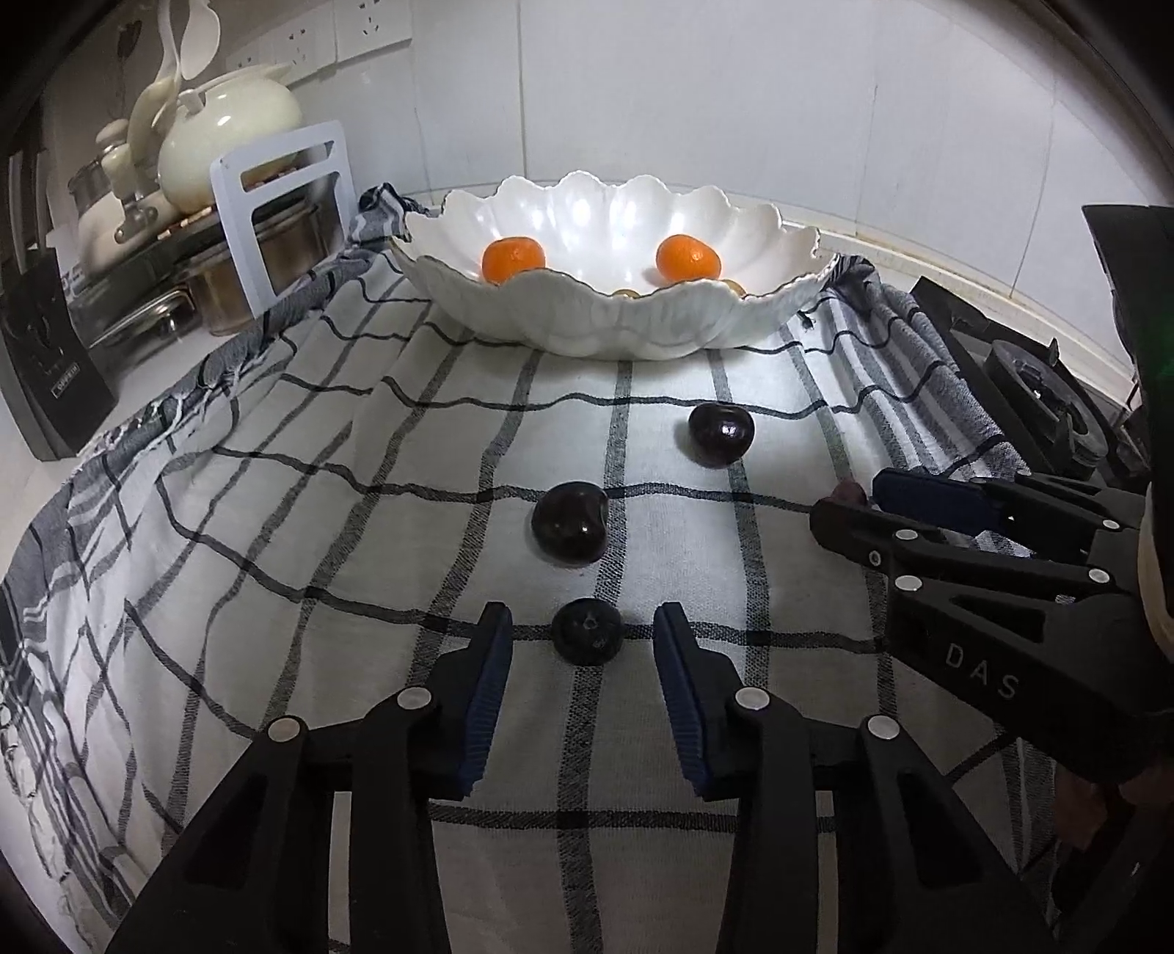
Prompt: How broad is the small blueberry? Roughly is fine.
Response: It measures about 22mm.

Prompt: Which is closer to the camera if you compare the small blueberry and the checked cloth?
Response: Closer: the small blueberry

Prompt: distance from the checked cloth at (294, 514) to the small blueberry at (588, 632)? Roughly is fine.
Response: approx 141mm

